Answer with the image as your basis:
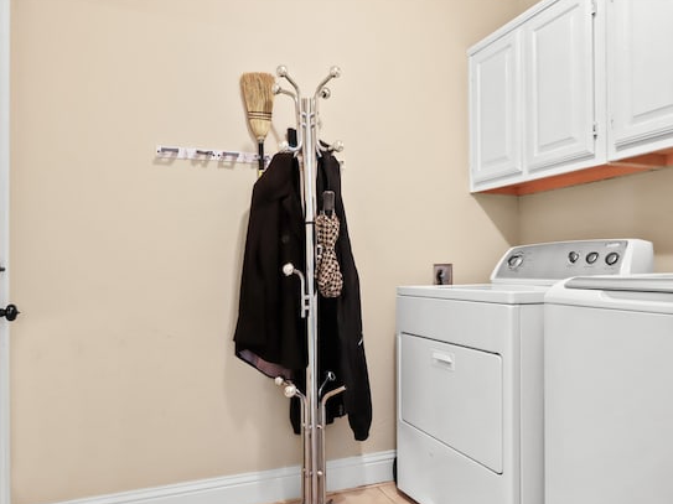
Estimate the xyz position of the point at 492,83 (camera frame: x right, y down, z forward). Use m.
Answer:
(0.73, -0.79, 2.38)

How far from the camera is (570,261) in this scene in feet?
6.85

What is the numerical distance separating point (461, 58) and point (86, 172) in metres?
1.82

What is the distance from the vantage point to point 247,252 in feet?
6.36

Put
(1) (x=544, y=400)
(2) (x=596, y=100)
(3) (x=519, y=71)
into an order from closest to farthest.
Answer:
(1) (x=544, y=400) < (2) (x=596, y=100) < (3) (x=519, y=71)

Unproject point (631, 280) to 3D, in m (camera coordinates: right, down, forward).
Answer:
(0.76, 0.07, 1.31)

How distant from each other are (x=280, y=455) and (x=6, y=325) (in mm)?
1175

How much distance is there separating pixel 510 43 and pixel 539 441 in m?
1.66

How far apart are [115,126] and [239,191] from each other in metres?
0.53

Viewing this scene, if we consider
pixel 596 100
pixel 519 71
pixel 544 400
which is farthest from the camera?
pixel 519 71

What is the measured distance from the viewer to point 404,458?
7.10 ft

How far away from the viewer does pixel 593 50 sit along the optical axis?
1872 millimetres

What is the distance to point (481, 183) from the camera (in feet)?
8.18

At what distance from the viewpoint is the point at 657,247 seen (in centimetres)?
198

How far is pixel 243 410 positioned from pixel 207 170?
1010 mm

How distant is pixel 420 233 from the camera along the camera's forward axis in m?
2.46

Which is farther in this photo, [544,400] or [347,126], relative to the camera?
[347,126]

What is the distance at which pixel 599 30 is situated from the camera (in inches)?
72.5

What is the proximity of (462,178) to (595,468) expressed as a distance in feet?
5.02

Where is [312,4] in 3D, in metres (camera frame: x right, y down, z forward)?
(-0.10, -1.10, 2.27)

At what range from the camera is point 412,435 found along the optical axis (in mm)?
2114

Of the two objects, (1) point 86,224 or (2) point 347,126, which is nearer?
(1) point 86,224

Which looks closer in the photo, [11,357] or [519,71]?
[11,357]
